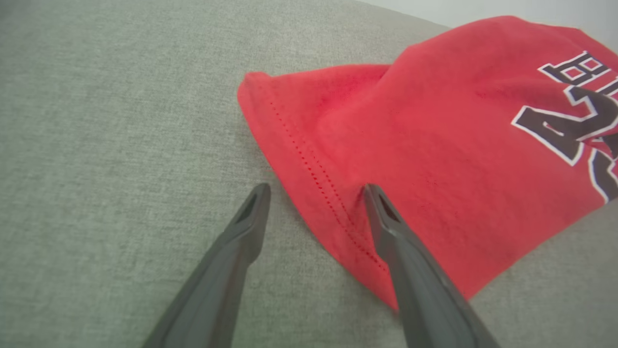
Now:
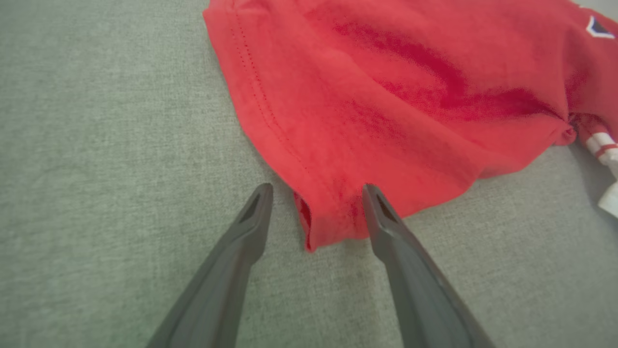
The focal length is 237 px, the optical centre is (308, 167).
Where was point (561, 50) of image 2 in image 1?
out of view
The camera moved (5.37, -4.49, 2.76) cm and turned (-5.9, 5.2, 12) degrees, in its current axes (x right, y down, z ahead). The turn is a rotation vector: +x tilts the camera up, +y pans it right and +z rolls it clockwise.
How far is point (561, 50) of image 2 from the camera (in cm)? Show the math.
Match in image 1: out of view, so can't triangulate
Depth ≈ 12.1 cm
